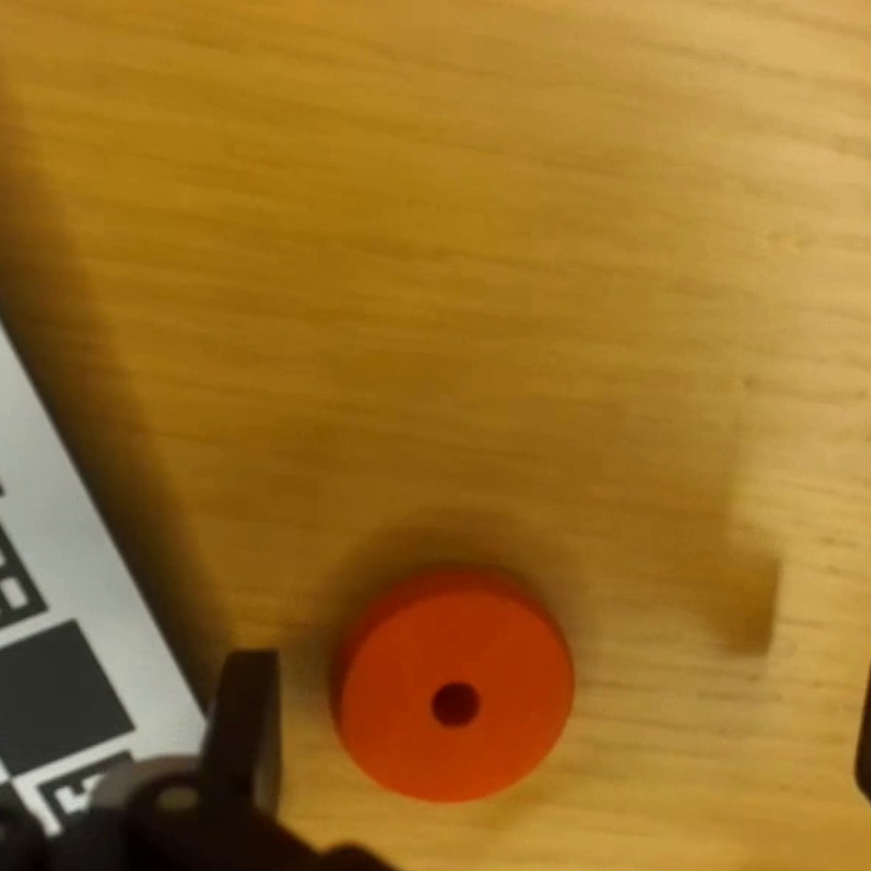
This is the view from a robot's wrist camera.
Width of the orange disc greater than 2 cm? yes
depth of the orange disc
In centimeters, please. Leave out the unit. 16.2
